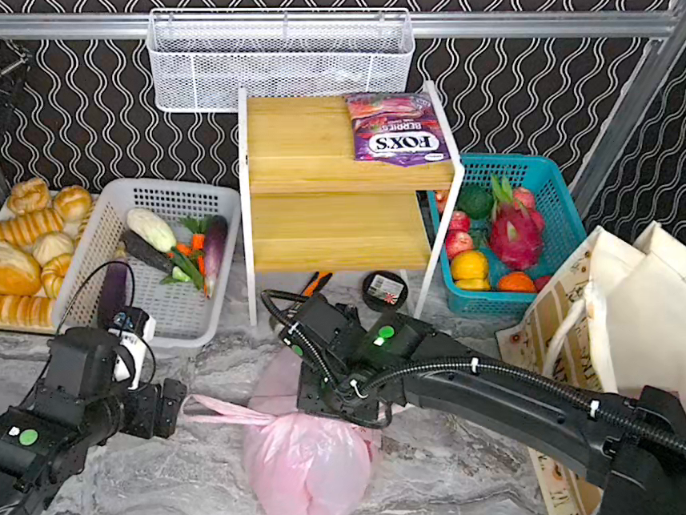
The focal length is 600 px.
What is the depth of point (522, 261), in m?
1.077
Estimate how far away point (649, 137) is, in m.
1.047
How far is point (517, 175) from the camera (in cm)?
118.5
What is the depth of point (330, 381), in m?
0.682
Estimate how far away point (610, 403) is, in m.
0.479
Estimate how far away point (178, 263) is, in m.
1.083
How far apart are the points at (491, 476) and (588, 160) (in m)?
0.663
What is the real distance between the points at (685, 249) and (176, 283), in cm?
77.6
